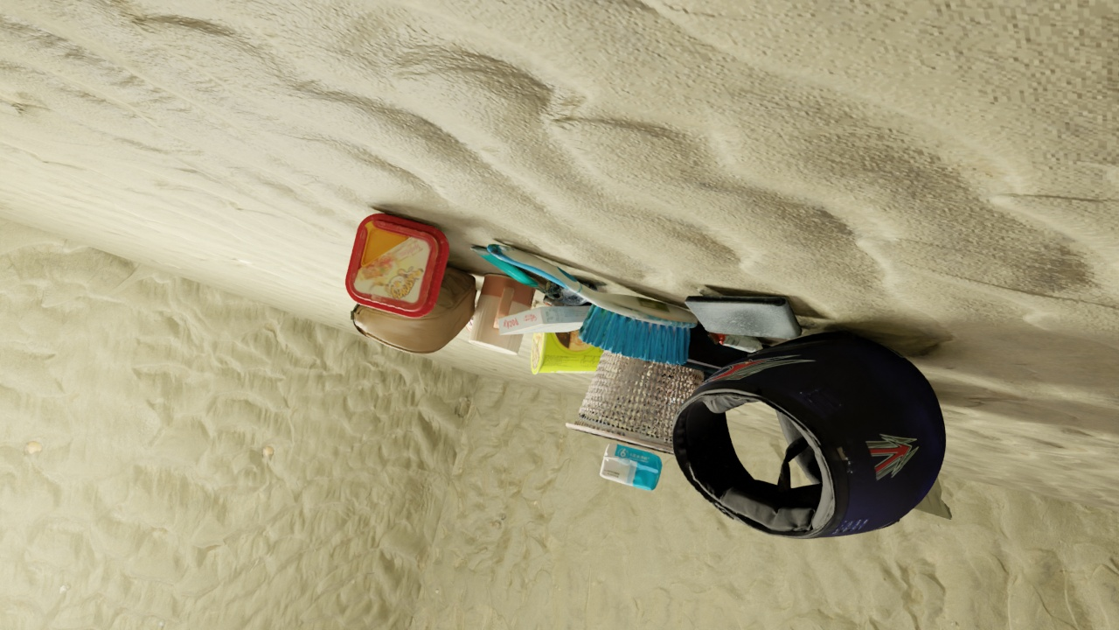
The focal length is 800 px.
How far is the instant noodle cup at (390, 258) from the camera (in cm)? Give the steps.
Edge pixels: (351, 254), (443, 277)
Physical span ≈ 12.2 cm
Span in pixels = √((443 − 351)² + (277 − 254)²) = 95 px
Depth = focal length × physical span / span in pixels = 800 × 12.2 / 95 = 102.7 cm
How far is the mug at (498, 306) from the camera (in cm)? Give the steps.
Edge pixels: (510, 277), (490, 348)
Physical span ≈ 11.0 cm
Span in pixels = √((510 − 490)² + (348 − 277)²) = 74 px
Depth = focal length × physical span / span in pixels = 800 × 11.0 / 74 = 118.9 cm
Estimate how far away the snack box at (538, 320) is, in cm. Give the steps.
Edge pixels: (497, 321), (587, 317)
Physical span ≈ 13.0 cm
Span in pixels = √((587 − 497)² + (321 − 317)²) = 90 px
Depth = focal length × physical span / span in pixels = 800 × 13.0 / 90 = 115.6 cm
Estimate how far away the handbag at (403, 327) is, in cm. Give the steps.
Edge pixels: (355, 327), (474, 278)
Physical span ≈ 19.0 cm
Span in pixels = √((474 − 355)² + (327 − 278)²) = 129 px
Depth = focal length × physical span / span in pixels = 800 × 19.0 / 129 = 117.8 cm
